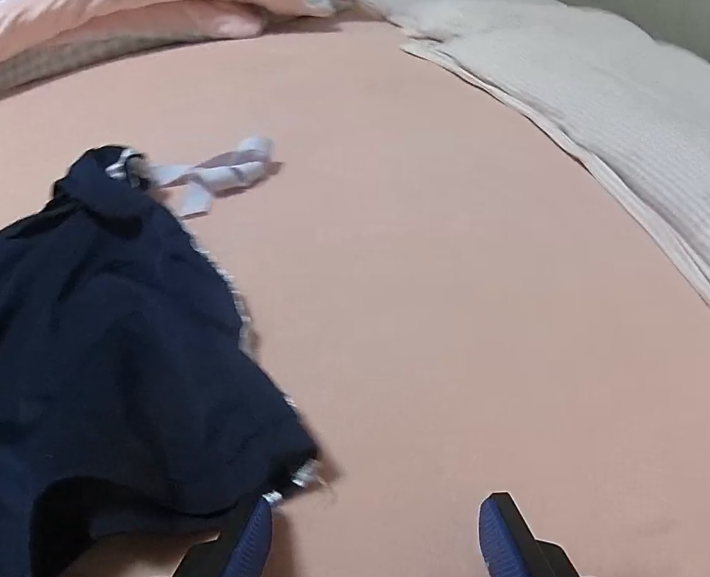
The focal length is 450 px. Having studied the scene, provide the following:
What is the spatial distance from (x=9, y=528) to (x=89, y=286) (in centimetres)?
11.4

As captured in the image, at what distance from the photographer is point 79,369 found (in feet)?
0.493

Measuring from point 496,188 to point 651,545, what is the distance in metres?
0.236

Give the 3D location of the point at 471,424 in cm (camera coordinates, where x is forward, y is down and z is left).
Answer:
(16.1, 5.1, -4.5)

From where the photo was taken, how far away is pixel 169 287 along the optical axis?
187 millimetres

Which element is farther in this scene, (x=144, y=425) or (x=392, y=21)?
(x=392, y=21)

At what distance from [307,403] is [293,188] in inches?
6.26

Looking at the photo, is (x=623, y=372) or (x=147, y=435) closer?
(x=147, y=435)

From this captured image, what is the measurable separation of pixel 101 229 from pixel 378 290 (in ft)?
0.498

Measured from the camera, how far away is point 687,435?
0.507 feet

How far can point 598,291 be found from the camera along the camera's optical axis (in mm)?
222

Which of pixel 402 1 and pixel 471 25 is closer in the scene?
pixel 471 25

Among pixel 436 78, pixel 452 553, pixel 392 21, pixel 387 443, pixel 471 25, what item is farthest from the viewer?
pixel 392 21

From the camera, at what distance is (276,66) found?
49.9 centimetres

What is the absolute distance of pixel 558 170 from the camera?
324mm

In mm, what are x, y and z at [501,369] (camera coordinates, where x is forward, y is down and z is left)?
(181, 33, -62)

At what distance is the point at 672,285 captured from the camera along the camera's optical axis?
0.756 feet

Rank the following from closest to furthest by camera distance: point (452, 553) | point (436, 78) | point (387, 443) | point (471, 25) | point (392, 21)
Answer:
point (452, 553) → point (387, 443) → point (436, 78) → point (471, 25) → point (392, 21)

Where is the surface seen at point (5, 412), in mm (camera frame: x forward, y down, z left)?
(140, 41, 146)

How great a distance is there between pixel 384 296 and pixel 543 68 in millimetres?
395

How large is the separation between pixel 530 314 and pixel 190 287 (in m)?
0.157

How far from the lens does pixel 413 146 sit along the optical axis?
33.1 centimetres

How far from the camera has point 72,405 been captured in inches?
5.46
